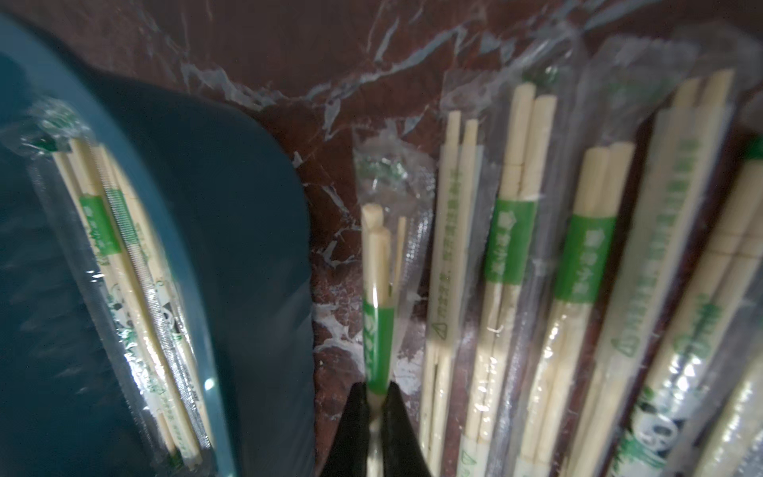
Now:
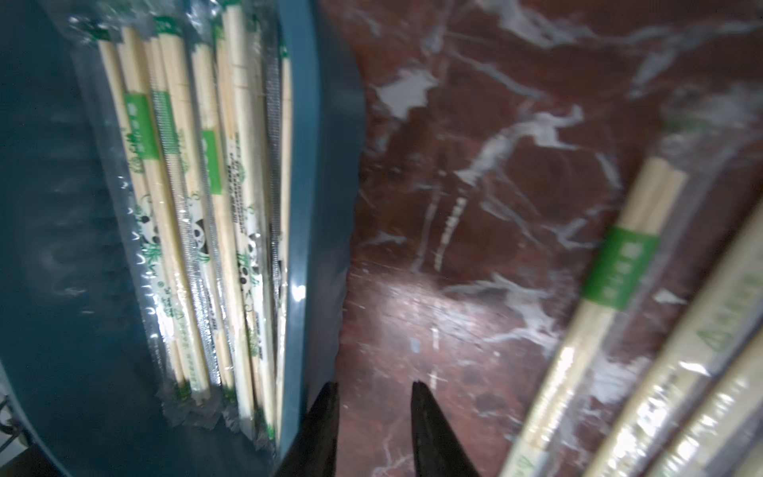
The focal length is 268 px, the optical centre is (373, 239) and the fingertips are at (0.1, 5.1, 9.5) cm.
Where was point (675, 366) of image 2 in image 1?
[434, 355]
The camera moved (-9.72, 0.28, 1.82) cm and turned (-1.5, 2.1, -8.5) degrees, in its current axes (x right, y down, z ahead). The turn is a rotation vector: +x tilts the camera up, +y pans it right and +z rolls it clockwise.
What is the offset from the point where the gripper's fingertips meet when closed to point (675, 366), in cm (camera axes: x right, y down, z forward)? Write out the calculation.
Same point in image 1: (434, 355)
Lens distortion: small
Without the rotation = (434, 355) rotated by (1.5, -2.1, 8.5) degrees = (406, 353)
Disparity in x = 406 - 675 = -269 px
Pixels from centre = 406 - 373 = 33 px
Depth = (focal length × move right - pixels from centre × move ahead) / disparity = (268 × (-9.72) - 33 × 1.82) / (-269) = (-2604.96 - 60.06) / (-269) = -2665.02 / (-269) = 9.9 cm
Right of the camera ≈ 11.2 cm
Down from the camera ≈ 4.4 cm
Offset = (right, down, depth) - fingertips = (11.2, 4.4, 9.9) - (0.1, 5.1, 9.5) = (11.1, -0.7, 0.4) cm
Between the fingers? no
